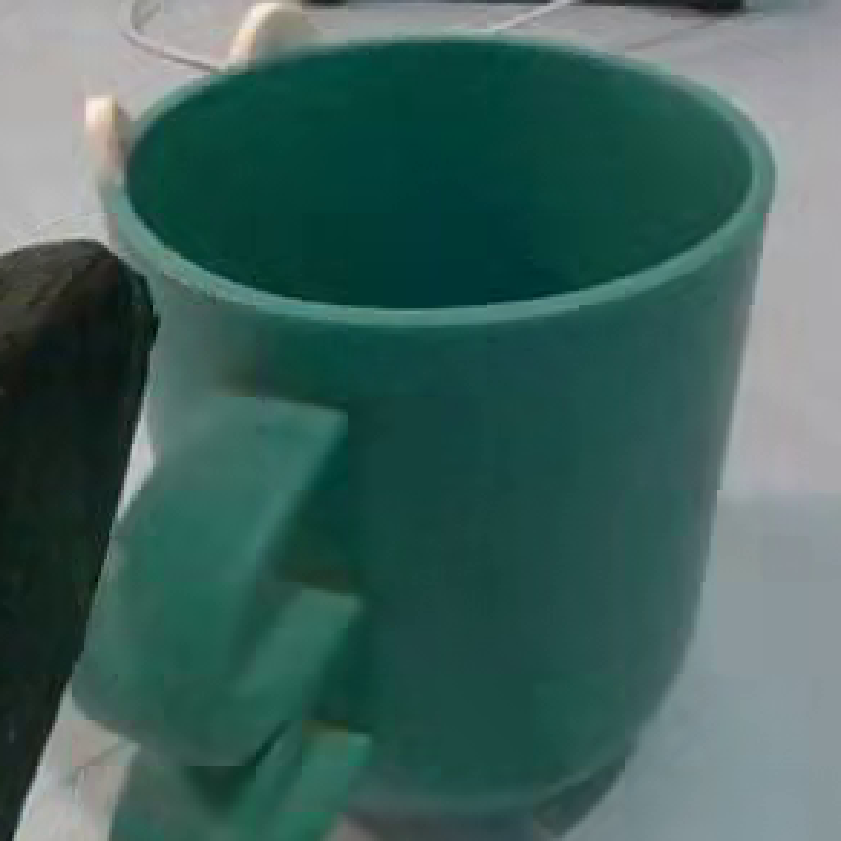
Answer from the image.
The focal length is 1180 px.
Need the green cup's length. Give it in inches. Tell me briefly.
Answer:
It's 4.2 inches long.
